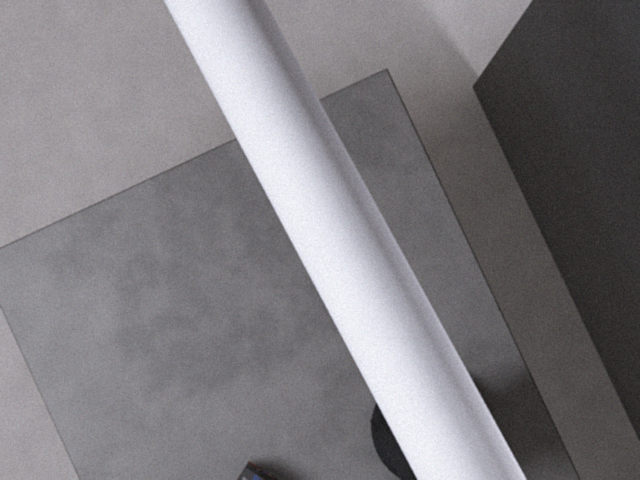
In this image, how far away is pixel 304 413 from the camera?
183.0 cm

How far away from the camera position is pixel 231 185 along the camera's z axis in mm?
1840

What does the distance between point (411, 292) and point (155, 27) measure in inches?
60.30

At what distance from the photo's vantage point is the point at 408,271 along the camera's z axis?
130.4cm

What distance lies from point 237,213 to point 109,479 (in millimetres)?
338

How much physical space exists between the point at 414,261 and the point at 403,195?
3.03 inches

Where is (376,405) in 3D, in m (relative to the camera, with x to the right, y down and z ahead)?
(0.064, 0.186, 1.799)

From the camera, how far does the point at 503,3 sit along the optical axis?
2.726 metres

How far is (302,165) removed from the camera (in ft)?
4.294

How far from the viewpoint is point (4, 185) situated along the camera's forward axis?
2716 millimetres

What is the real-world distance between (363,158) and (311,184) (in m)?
0.541

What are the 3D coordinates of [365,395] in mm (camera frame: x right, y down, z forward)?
(52, 178, 1830)

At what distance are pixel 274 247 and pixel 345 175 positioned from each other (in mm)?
531

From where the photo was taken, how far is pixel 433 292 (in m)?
1.835

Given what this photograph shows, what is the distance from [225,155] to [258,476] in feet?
1.212

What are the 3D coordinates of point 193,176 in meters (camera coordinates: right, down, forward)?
(-0.146, -0.073, 1.840)

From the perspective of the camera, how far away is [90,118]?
2720 mm

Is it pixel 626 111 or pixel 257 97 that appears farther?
pixel 626 111

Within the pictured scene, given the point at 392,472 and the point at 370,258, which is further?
the point at 392,472

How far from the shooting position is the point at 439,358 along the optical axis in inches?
50.09
